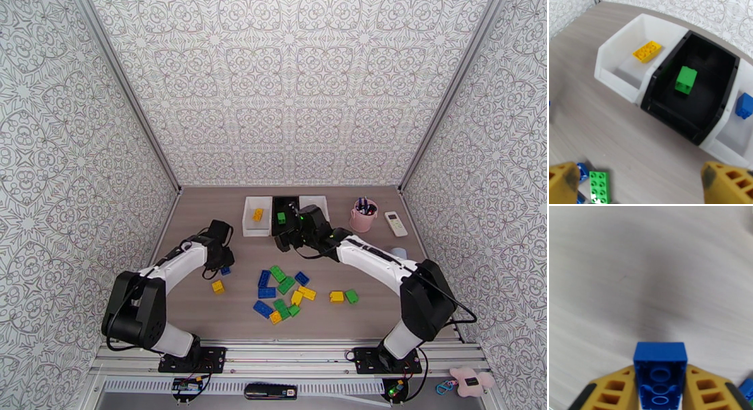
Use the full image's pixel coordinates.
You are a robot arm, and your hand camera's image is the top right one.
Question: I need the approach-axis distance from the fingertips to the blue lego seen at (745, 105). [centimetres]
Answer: 13.1 centimetres.

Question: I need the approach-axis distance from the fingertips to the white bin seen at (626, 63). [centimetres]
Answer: 26.8 centimetres.

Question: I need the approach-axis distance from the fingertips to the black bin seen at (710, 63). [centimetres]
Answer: 22.1 centimetres.

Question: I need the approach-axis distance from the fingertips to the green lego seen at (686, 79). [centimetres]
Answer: 18.4 centimetres.

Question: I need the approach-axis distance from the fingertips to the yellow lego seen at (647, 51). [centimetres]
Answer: 26.9 centimetres.

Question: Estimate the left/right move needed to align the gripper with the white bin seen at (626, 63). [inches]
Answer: Left: 1.5 inches.

